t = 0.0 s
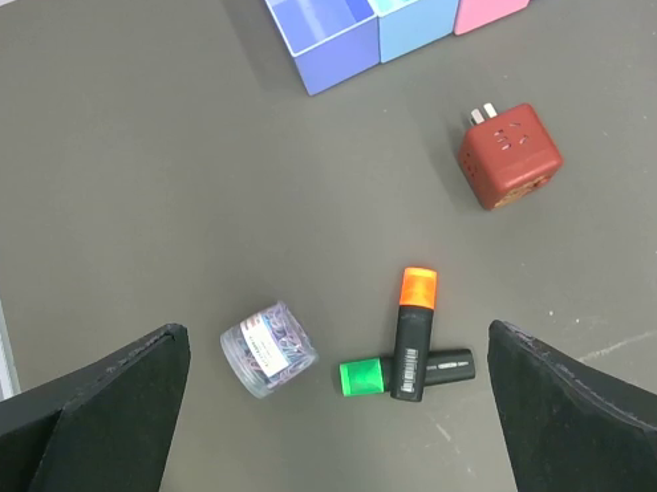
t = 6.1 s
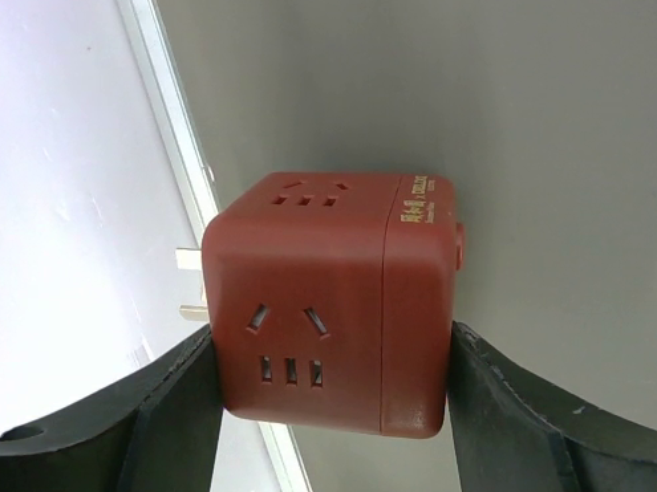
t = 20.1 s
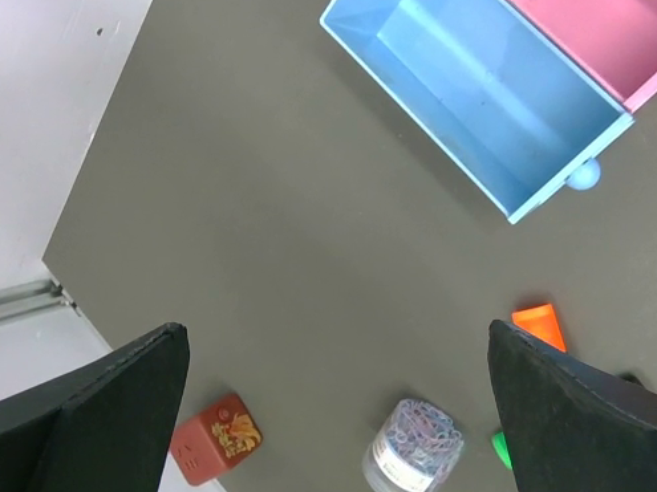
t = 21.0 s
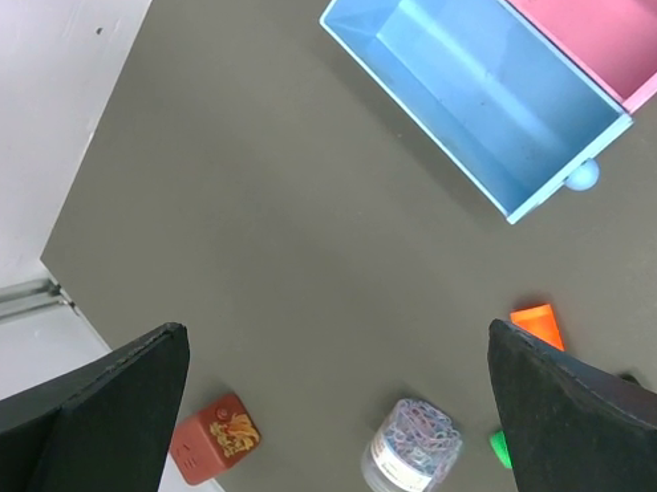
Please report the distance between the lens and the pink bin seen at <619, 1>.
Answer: 11.8 inches
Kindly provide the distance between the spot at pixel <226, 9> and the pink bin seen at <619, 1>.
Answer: 11.3 inches
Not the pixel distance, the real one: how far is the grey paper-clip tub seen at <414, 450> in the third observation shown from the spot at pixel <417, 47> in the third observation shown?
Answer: 11.0 inches
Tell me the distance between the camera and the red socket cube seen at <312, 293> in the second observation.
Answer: 4.5 inches
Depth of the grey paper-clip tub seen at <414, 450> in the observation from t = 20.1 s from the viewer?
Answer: 14.0 inches
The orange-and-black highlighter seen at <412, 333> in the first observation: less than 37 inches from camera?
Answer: yes
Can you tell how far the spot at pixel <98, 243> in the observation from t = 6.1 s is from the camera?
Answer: 9.4 inches
